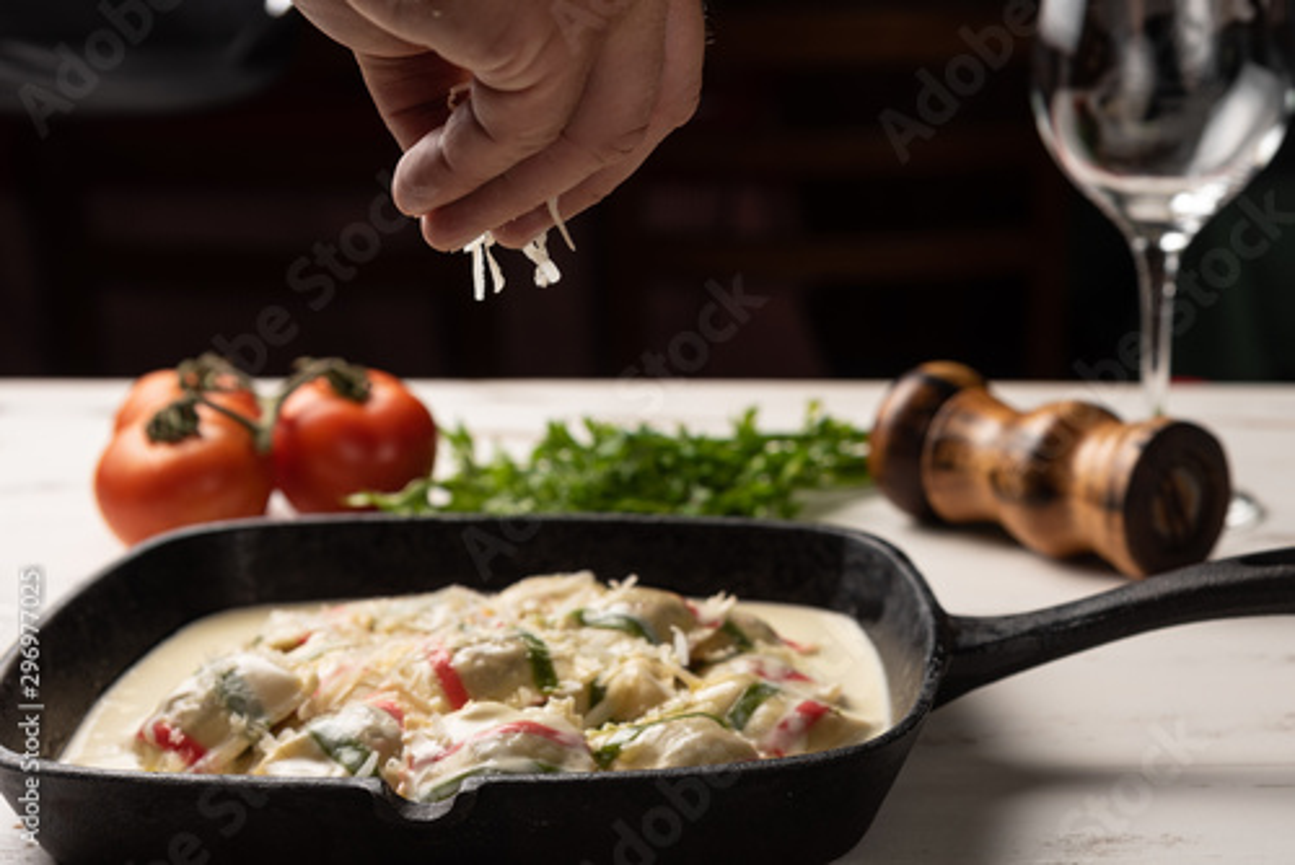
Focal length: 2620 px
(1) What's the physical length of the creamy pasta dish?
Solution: ~218 mm.
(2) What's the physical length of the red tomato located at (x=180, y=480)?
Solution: ~64 mm.
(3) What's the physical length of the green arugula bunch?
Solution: ~185 mm.
